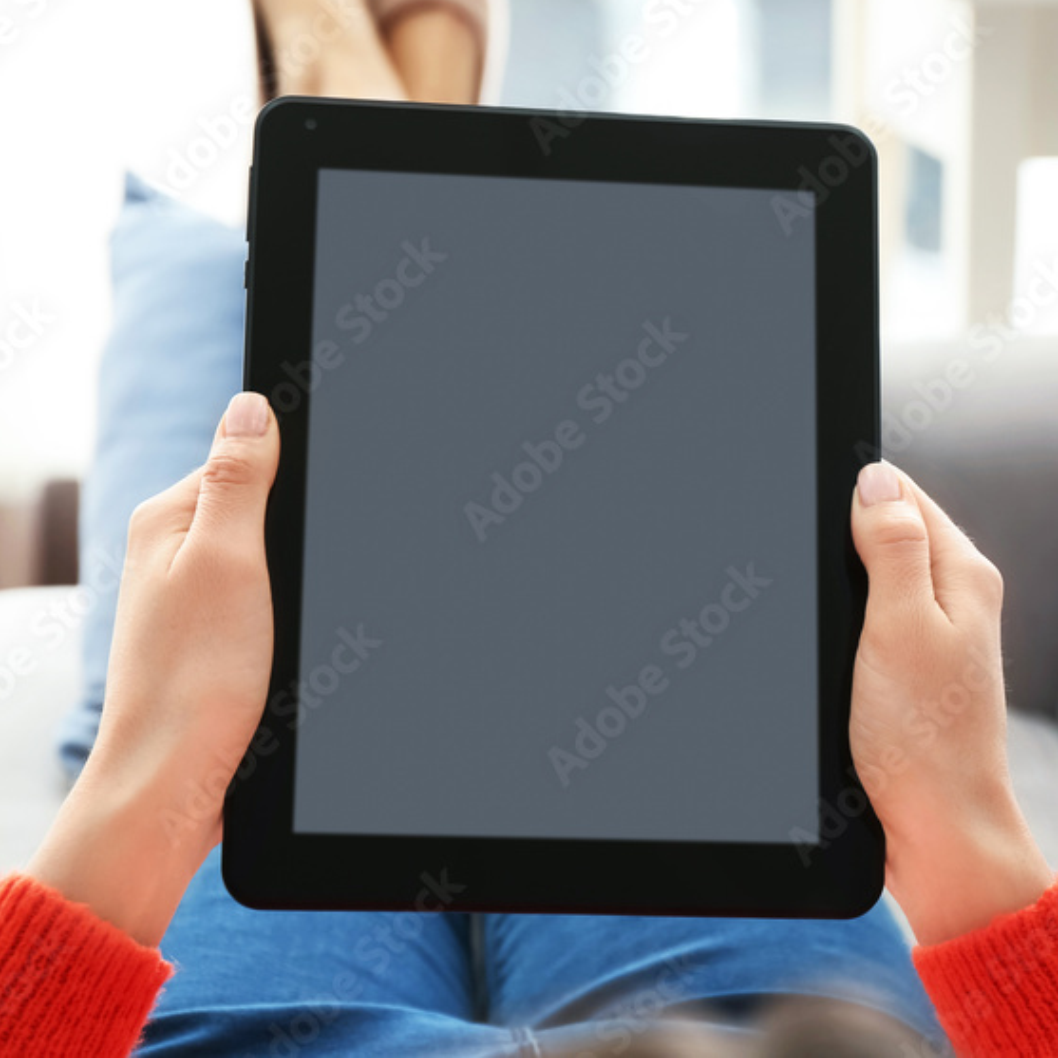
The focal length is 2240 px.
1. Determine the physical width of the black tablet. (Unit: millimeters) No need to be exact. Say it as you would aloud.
one hundred seventy-three millimetres
